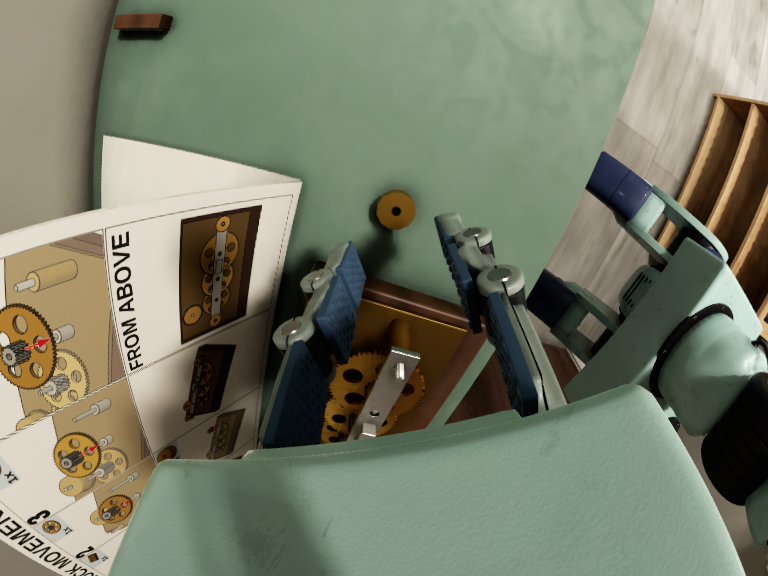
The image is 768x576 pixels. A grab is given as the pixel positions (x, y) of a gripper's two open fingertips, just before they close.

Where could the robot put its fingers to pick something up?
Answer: [[361, 207], [428, 206]]

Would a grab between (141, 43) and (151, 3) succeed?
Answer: Yes

